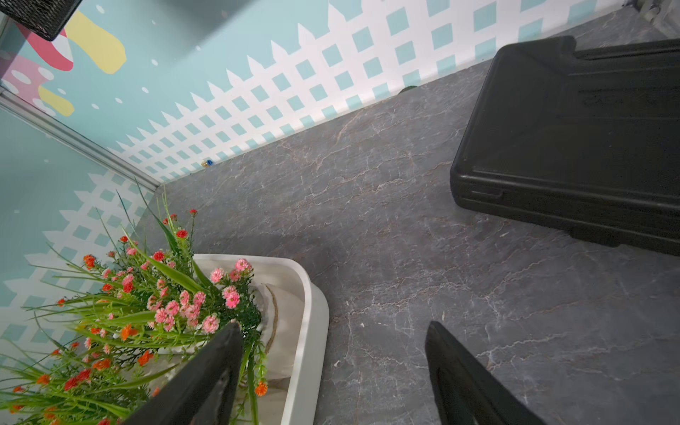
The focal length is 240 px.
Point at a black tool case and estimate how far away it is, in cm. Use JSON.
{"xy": [567, 157], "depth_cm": 19.2}
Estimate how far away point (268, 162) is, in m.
0.532
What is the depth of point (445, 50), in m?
0.408
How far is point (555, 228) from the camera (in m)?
0.220
